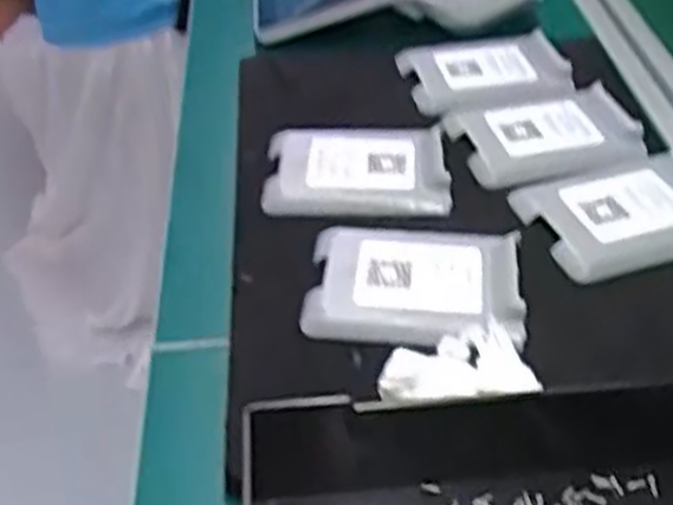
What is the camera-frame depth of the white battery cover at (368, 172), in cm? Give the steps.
Opposite edges: (266, 180), (451, 180)
Real size parallel to the image plane ≈ 10.5 cm
Size in the image = 451 - 266 = 185 px
Focal length ≈ 930 px
Depth = focal length · real size / size in the image = 930 · 10.5 / 185 = 52.8 cm
